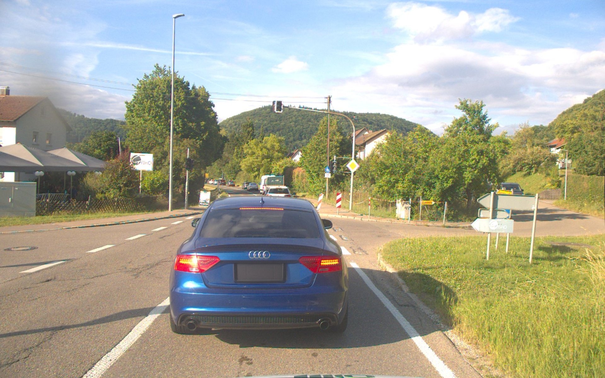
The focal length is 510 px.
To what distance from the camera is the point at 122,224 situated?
21268 millimetres

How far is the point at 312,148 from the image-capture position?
54199 millimetres

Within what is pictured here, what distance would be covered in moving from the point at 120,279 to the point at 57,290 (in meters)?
0.99

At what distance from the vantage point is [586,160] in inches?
1798

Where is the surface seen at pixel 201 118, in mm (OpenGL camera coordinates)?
(-14746, 8854, -70523)

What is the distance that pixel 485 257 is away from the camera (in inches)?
465

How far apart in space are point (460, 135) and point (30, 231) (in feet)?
70.4

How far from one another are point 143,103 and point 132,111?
8.66 feet

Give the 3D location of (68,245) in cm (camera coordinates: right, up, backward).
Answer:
(-648, -155, -1378)

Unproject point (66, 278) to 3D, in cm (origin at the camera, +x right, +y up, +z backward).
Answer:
(-415, -152, -875)

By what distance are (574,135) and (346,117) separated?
4537 centimetres

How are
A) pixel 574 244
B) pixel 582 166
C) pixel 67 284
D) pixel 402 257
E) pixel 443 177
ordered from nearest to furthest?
pixel 67 284, pixel 402 257, pixel 574 244, pixel 443 177, pixel 582 166

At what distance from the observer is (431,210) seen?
90.1 feet

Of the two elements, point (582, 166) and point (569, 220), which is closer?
point (569, 220)

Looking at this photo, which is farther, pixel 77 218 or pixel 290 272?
pixel 77 218

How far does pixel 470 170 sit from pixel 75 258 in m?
21.0

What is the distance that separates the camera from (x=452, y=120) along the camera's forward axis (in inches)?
1159

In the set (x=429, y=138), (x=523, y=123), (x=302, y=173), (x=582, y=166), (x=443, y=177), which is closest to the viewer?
(x=443, y=177)

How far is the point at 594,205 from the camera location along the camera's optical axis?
3677 cm

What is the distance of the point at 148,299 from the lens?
271 inches

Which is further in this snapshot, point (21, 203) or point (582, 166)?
point (582, 166)

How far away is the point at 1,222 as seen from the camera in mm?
20137

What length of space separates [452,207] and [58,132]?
143ft
